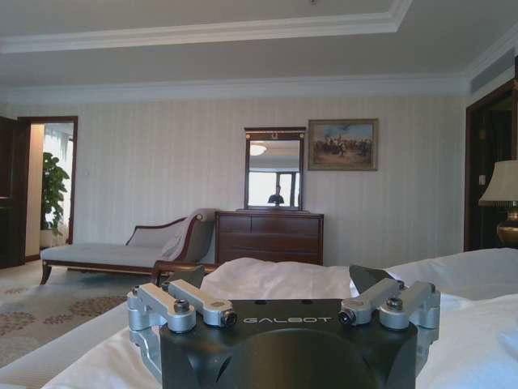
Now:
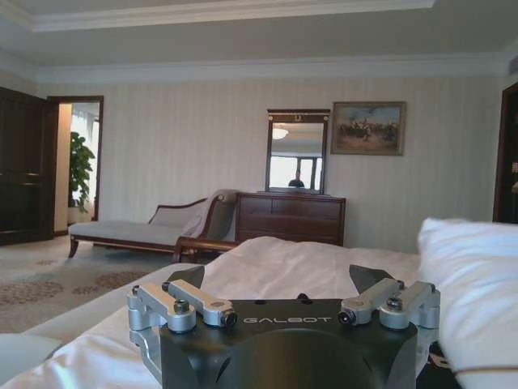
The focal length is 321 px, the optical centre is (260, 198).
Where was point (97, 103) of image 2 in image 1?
[71, 123]
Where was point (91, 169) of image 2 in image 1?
[65, 190]
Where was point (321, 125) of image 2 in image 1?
[298, 142]
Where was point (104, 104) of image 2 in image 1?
[78, 124]
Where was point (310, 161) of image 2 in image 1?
[289, 176]
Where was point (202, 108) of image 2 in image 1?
[179, 127]
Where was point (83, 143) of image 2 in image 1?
[57, 164]
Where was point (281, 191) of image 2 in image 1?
[260, 209]
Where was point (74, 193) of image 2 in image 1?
[46, 215]
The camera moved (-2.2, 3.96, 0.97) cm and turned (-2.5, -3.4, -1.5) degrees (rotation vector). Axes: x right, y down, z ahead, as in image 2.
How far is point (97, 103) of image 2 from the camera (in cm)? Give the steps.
In image 1: (71, 123)
Lens distortion: small
Corrected for the turn = (71, 123) rotated by (2.5, 3.4, 1.5) degrees = (96, 106)
Parallax in y = 106 - 103 = 3 px, too small to triangulate
Estimated depth ≈ 436.0 cm
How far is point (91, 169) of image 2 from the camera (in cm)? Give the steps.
In image 1: (65, 190)
Lens distortion: small
Corrected for the turn = (65, 190) rotated by (2.5, 3.4, 1.5) degrees = (90, 172)
Parallax in y = 172 - 169 = 3 px, too small to triangulate
Estimated depth ≈ 470.3 cm
